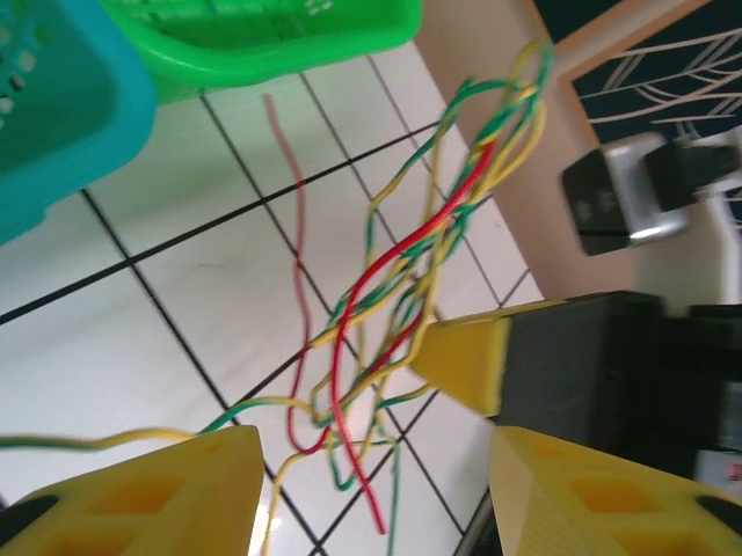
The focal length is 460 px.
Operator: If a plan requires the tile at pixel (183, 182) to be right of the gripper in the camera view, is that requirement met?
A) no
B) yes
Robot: A
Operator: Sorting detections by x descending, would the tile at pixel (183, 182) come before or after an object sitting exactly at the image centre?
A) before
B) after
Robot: B
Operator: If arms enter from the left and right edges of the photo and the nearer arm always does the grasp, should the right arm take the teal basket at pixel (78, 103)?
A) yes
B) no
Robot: B
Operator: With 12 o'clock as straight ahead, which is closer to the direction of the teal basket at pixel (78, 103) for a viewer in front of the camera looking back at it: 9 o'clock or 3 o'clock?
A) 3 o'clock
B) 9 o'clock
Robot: A
